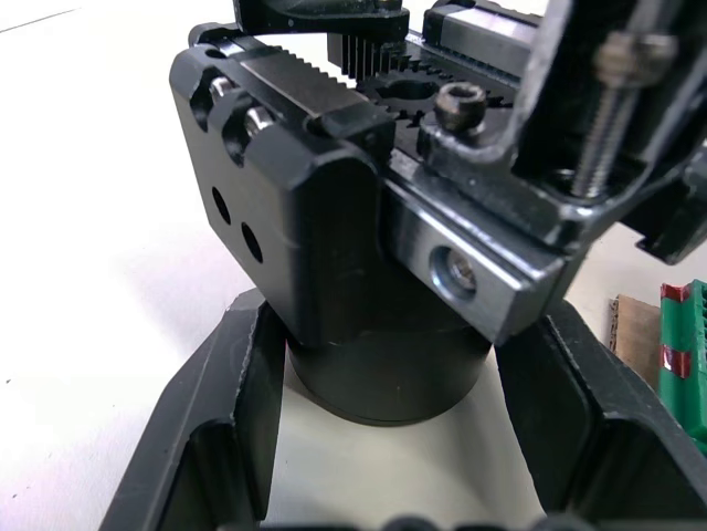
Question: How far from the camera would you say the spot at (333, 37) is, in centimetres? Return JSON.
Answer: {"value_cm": 7.9}

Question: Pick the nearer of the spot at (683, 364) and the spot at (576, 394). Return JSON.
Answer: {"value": "spot at (576, 394)"}

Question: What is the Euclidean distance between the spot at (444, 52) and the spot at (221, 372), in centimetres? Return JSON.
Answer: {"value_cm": 6.2}

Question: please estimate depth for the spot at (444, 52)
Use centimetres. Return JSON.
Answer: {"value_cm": 7.2}

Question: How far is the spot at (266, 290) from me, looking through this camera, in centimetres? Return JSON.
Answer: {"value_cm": 6.4}

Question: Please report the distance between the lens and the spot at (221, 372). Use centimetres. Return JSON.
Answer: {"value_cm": 6.4}

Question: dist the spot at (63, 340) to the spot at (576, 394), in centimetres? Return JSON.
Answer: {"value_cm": 10.7}

